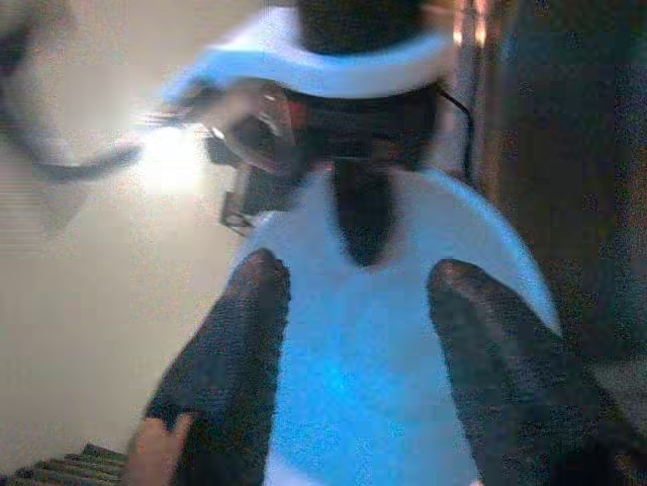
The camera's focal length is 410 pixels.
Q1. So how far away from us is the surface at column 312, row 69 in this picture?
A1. 125 millimetres

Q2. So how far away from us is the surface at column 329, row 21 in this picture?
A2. 125 millimetres

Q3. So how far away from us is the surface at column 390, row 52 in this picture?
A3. 120 millimetres

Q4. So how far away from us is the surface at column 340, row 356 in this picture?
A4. 262 millimetres

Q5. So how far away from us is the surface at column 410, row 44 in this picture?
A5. 120 millimetres

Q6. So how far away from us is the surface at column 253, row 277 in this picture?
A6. 85 millimetres

